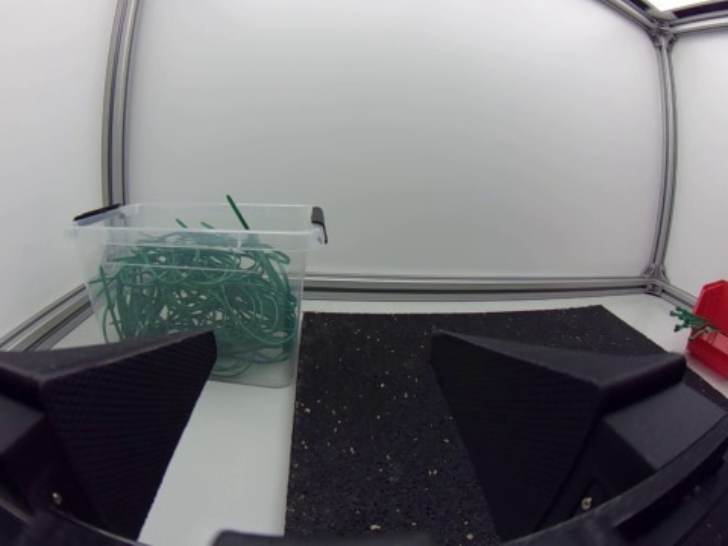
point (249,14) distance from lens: 46.5 cm
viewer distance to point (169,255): 27.7 cm
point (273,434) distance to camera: 28.5 cm
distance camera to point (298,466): 24.0 cm
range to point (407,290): 63.3 cm
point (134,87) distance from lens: 47.3 cm
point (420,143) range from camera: 58.9 cm
